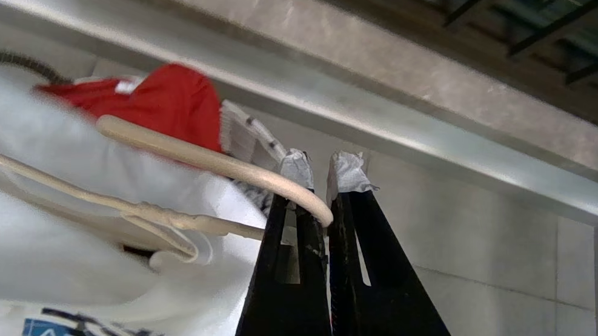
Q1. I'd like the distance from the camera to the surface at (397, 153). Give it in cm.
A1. 90.4cm

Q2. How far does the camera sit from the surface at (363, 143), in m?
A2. 0.886m

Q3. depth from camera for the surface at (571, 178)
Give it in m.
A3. 0.883m

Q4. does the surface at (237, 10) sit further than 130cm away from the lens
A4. nope

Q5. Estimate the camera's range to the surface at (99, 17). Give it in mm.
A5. 640mm

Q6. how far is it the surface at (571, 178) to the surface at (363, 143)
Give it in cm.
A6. 46.7cm

